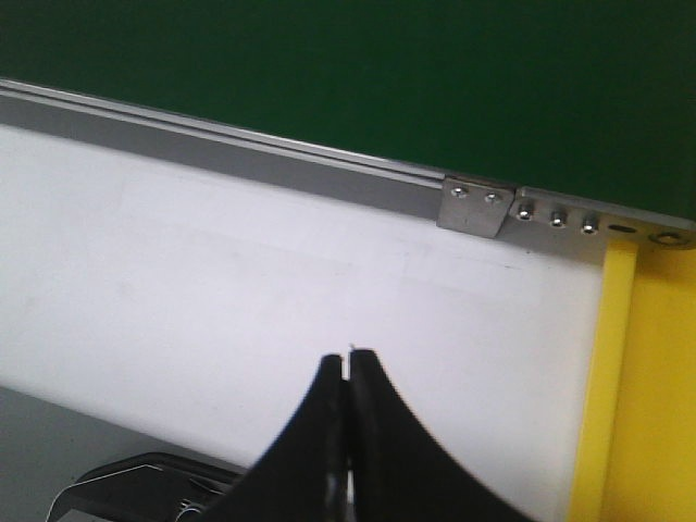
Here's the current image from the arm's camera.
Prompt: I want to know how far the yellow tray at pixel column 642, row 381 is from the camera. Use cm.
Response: 27.7

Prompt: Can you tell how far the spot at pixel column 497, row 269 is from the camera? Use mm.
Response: 303

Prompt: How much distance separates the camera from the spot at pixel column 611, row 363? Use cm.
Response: 26.0

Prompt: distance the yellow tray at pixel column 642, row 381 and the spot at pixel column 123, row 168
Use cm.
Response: 32.8

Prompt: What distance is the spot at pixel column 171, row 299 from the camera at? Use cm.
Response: 32.0

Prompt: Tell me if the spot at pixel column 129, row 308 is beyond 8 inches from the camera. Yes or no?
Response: yes

